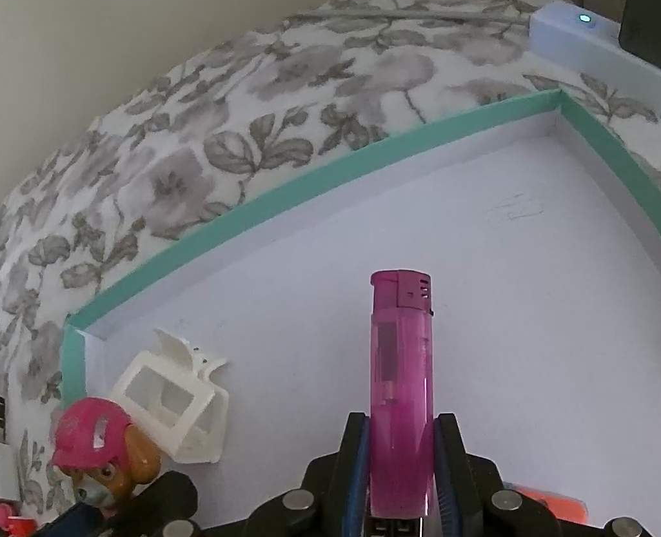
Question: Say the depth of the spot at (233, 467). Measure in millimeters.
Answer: 151 millimeters

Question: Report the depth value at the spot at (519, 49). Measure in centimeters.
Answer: 22 centimeters

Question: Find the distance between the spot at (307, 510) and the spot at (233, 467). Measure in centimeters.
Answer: 10 centimeters

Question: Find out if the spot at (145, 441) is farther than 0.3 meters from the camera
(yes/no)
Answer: no

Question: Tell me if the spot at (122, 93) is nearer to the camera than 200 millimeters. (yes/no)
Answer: no

